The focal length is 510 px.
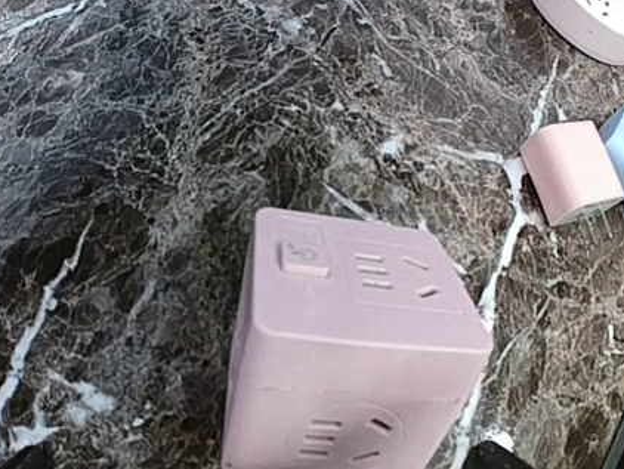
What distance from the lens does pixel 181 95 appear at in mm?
214

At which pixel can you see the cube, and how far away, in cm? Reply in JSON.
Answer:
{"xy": [357, 364], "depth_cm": 11.1}

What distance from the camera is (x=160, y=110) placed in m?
0.209

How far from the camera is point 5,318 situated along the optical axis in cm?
16.5

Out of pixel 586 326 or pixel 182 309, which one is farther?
pixel 586 326

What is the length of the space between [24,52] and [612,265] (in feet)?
1.025

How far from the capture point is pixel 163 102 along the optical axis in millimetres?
211

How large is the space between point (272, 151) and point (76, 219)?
0.086m

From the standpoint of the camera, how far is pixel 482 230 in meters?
0.221

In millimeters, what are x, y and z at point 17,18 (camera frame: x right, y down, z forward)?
(-149, -110, 212)

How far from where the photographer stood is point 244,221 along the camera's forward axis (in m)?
0.200

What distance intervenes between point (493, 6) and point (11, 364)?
0.319 m

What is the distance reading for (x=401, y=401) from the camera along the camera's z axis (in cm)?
11.8

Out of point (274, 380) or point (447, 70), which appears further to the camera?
point (447, 70)

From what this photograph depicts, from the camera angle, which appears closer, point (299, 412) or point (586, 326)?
point (299, 412)

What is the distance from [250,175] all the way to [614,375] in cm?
19.5

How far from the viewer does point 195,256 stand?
0.190 metres

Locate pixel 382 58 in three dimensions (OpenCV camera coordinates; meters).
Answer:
(0.037, -0.088, 0.245)
